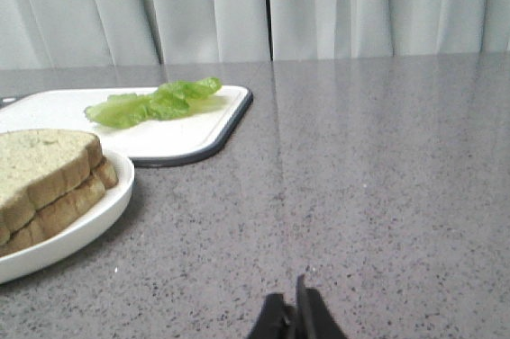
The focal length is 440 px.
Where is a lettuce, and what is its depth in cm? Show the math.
Location: (175, 100)
Edges: (86, 116), (215, 92)
Apparent size = sqrt((215 - 86)^2 + (116 - 92)^2) = 131 px
Physical size ≈ 14.2 cm
Depth = focal length * physical size / apparent size = 440 * 14.2 / 131 = 47.7 cm
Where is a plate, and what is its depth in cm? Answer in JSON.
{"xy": [29, 260], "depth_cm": 25.2}
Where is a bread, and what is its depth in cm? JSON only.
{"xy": [57, 174], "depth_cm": 29.4}
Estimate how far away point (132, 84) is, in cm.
65.8
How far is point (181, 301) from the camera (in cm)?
23.3
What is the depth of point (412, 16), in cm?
70.5
